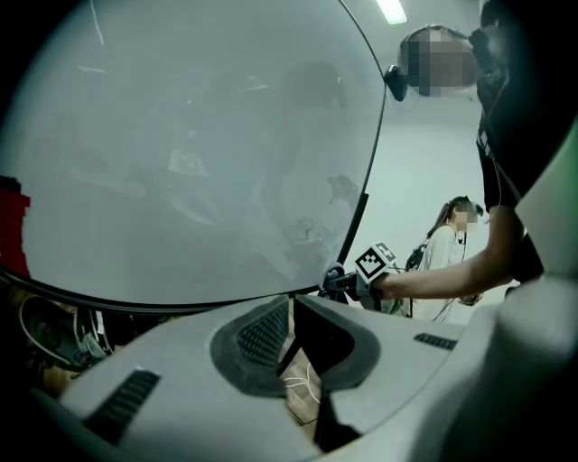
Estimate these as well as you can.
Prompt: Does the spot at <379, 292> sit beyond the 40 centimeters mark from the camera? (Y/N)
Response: N

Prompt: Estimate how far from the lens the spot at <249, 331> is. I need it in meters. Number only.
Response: 0.061

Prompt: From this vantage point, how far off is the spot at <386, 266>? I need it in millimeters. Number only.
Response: 243

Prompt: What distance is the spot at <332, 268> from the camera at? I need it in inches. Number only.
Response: 15.1

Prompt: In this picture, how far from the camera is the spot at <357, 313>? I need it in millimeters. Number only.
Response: 69

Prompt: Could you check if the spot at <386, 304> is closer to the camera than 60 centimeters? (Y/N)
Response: Y

